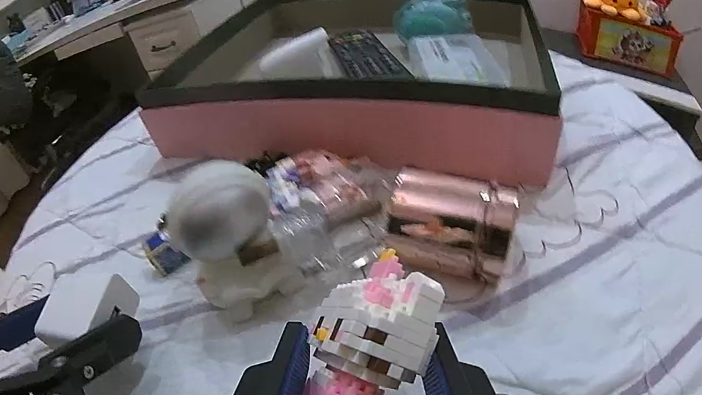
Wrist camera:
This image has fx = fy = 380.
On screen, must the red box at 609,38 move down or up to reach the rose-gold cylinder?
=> Down.
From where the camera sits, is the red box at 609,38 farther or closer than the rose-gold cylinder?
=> Farther.
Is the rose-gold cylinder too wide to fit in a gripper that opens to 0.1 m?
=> No.
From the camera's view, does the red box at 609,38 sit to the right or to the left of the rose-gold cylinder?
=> Right.
